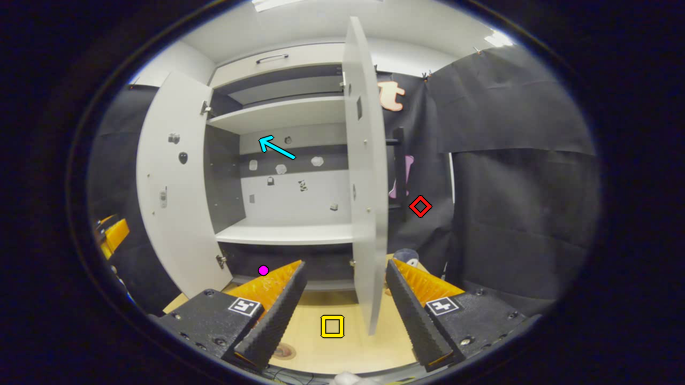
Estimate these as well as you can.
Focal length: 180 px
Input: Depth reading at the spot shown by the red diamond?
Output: roughly 1062mm
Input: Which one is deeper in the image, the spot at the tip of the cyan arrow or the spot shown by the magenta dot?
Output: the spot at the tip of the cyan arrow
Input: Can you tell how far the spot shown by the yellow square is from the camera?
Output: roughly 415mm
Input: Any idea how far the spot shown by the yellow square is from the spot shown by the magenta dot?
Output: roughly 378mm
